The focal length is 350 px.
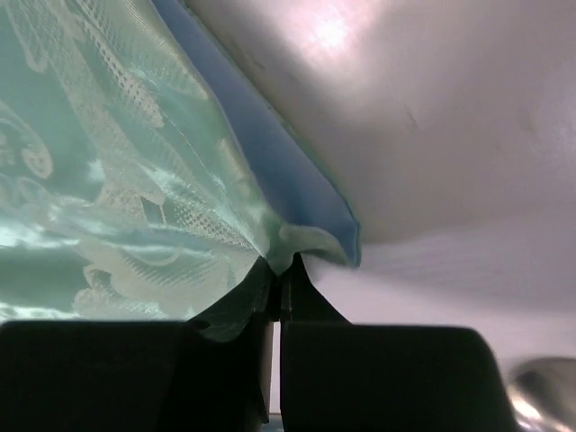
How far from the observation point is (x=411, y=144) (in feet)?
0.346

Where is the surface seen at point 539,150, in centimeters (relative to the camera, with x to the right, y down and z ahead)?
(6.5, -1.7, 9.4)

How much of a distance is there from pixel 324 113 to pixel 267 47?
0.026m

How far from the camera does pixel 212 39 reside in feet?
0.351

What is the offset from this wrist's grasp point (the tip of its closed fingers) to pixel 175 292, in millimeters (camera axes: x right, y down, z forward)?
(-53, 19, 23)

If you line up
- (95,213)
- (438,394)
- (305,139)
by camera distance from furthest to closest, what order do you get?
1. (95,213)
2. (305,139)
3. (438,394)

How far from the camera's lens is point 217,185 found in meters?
0.132

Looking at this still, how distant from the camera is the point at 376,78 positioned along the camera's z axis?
0.098 metres

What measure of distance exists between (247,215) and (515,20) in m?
0.096

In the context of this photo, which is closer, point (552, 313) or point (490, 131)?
point (490, 131)

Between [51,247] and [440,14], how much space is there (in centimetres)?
20.9

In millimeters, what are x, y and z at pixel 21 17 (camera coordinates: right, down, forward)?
(-95, -68, 121)

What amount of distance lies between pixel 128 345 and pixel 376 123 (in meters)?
0.092

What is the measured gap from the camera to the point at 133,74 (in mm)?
119

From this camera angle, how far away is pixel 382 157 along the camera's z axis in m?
0.111

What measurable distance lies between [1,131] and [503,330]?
227 mm

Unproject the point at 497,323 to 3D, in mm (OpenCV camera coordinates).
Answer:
(78, 43, 136)

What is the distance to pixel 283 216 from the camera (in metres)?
0.130

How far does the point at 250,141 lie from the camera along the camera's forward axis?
12.1cm

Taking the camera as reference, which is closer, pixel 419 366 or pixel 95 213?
pixel 419 366

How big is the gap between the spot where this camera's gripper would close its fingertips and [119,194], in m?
0.075

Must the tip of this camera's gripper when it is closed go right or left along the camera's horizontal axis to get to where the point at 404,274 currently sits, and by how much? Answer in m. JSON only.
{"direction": "right", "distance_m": 0.048}

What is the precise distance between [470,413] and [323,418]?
0.012 m

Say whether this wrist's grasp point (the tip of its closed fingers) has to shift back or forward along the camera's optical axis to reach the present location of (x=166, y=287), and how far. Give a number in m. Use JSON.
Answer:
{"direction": "forward", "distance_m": 0.024}

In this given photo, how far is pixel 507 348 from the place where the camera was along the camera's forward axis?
0.142m

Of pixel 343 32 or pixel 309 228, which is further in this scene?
pixel 309 228

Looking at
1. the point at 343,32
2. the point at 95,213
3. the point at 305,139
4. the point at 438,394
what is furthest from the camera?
the point at 95,213
